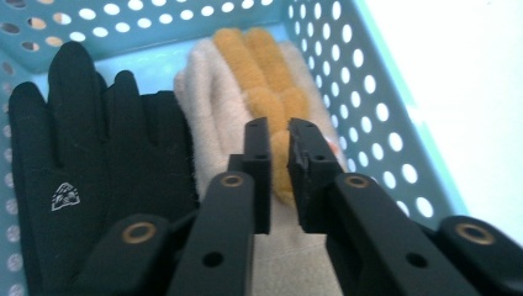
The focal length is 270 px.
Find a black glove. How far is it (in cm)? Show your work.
Location: (93, 160)
Edges: (12, 173), (188, 152)
Apparent size = √((188 − 12)² + (173 − 152)²) = 177 px
Real size ≈ 9.6 cm
Depth = focal length × real size ÷ apparent size = 270 × 9.6 ÷ 177 = 14.6 cm
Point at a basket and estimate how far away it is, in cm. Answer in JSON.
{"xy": [370, 79], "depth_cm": 13.1}
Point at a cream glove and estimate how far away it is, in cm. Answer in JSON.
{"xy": [204, 111], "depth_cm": 13.3}
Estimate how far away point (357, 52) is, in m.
0.136
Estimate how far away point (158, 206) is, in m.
0.142
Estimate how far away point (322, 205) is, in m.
0.082
